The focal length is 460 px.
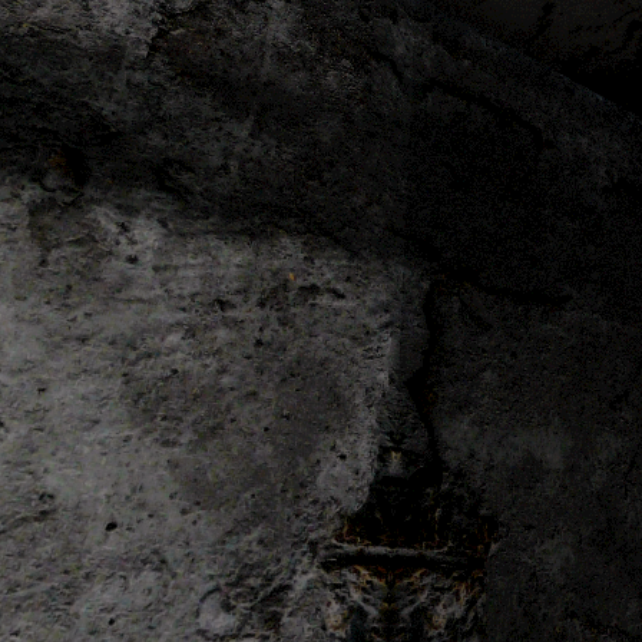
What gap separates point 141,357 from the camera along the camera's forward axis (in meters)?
1.60

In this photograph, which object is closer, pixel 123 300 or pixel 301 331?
pixel 123 300

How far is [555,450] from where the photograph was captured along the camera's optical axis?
91.5 inches

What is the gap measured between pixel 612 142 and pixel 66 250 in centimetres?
353

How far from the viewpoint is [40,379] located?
145cm

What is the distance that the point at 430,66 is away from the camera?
2656mm

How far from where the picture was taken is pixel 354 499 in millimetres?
1816

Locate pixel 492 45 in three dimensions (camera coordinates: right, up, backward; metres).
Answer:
(1.09, 1.78, -2.96)

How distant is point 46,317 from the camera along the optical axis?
1.50 meters

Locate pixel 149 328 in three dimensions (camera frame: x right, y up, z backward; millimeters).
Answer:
(-624, -26, -1635)

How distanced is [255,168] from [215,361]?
2.88ft

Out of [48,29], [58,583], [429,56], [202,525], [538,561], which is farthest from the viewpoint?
[429,56]

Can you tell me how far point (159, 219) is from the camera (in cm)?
175

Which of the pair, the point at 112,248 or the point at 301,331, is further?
the point at 301,331

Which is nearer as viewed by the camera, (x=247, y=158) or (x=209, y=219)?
(x=209, y=219)

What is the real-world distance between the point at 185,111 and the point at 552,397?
7.32ft

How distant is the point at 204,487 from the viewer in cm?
159

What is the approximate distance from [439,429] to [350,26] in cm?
214

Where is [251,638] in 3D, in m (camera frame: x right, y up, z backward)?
(-0.24, -1.05, -1.54)

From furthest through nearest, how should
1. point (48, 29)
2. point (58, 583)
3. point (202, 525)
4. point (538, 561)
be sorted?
point (538, 561)
point (48, 29)
point (202, 525)
point (58, 583)

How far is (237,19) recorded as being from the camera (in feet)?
7.04

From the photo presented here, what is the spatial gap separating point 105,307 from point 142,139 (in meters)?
0.71

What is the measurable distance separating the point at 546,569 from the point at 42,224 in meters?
2.52
